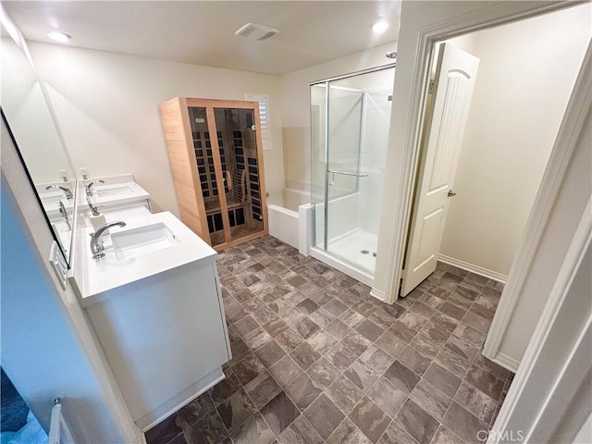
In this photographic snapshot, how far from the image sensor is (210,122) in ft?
9.08

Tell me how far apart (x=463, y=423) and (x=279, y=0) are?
2929mm

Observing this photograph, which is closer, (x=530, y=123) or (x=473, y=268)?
(x=530, y=123)

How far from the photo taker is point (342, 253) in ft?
9.05

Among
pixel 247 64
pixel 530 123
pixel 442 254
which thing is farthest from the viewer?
pixel 247 64

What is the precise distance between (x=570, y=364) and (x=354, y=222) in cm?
262

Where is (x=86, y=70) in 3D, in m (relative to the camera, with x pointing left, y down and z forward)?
(2.33, -1.68, 2.57)

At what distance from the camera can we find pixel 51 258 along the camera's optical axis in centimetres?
68

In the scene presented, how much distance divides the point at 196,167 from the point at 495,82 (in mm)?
3113

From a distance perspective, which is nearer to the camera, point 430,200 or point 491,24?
point 491,24

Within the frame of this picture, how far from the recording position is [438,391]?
54.7 inches

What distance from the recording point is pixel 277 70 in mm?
3723

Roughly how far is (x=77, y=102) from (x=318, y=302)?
11.2ft

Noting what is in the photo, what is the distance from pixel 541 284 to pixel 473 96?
5.86 feet

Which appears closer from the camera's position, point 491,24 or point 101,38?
point 491,24

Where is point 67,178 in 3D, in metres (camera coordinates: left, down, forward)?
(1.50, -0.29, 1.51)

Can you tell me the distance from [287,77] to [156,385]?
4.40m

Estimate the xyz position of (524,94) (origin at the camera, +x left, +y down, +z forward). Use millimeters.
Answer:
(-1898, -1054, 1916)

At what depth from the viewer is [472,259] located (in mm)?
2506

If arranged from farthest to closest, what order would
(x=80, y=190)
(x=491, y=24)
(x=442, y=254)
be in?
1. (x=442, y=254)
2. (x=80, y=190)
3. (x=491, y=24)

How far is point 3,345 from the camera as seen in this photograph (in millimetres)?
601

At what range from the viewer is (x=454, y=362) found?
1.57 metres

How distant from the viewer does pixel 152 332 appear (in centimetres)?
114
